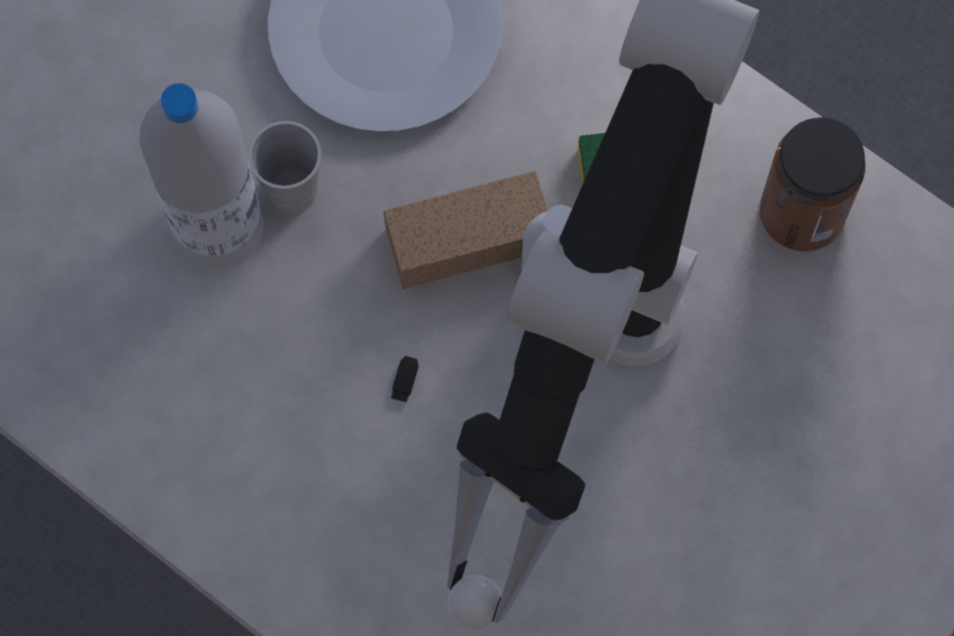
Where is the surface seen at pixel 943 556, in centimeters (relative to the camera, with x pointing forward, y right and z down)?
(217.5, 43.3, 22.1)

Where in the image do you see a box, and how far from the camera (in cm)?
(463, 229), 222.1 cm

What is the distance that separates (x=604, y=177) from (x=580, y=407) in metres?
0.621

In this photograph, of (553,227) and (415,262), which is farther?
(415,262)

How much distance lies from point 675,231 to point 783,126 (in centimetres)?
40.8

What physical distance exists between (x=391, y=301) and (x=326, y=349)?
3.06 inches

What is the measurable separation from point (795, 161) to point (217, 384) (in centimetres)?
58.2

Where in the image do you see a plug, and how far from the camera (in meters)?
(404, 379), 2.222 meters

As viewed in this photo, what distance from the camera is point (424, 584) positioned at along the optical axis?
2169mm

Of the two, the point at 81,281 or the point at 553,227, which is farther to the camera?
the point at 81,281

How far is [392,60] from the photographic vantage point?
7.635 ft

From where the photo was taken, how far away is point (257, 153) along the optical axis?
87.49 inches

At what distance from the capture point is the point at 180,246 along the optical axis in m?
2.249

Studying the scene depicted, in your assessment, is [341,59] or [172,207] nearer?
[172,207]

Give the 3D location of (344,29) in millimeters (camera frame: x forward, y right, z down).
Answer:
(2338, -132, -288)

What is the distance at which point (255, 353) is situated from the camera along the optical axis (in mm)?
2238

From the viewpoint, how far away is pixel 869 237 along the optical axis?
7.454 ft

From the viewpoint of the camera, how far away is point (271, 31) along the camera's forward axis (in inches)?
91.22

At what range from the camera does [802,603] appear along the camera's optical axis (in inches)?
85.11
